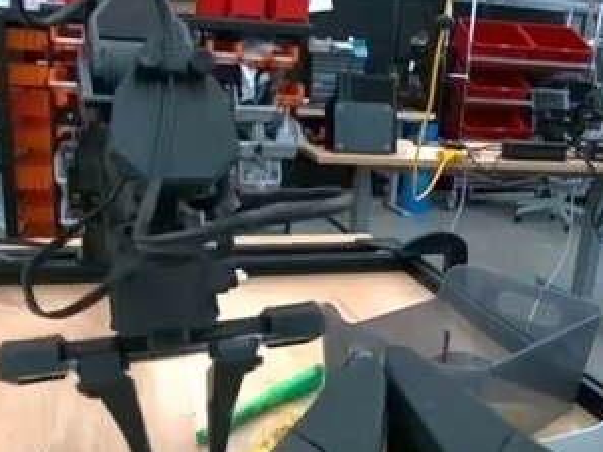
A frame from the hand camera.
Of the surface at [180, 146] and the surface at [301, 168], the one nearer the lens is the surface at [180, 146].
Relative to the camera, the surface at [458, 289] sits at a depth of 656mm.
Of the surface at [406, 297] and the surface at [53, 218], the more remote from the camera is the surface at [53, 218].
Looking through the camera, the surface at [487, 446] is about 68mm away.
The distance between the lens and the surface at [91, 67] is 402mm.
